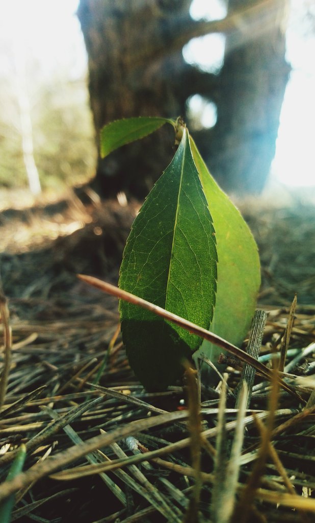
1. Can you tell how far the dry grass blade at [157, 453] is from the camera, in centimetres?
6.3 cm
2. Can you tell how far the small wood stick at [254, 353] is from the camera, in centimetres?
8.0 cm
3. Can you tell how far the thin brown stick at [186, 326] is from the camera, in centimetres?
6.6 cm
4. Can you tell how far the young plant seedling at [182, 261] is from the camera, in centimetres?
7.3 cm
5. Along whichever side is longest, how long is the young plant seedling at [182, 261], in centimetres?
5.5 cm
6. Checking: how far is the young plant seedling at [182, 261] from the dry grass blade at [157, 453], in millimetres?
36 mm
